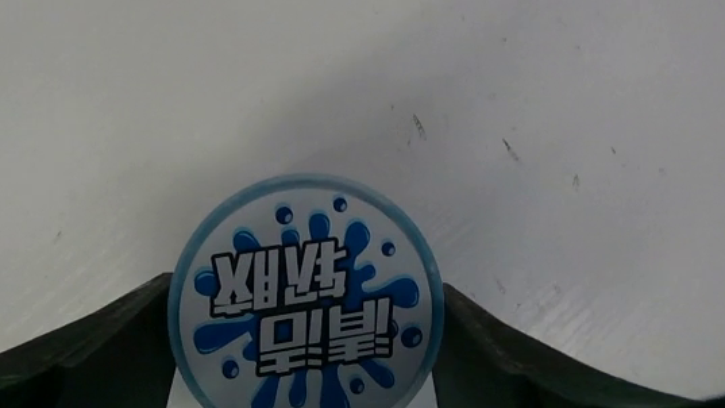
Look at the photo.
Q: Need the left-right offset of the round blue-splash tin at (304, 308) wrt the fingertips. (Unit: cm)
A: Right: 0.2 centimeters.
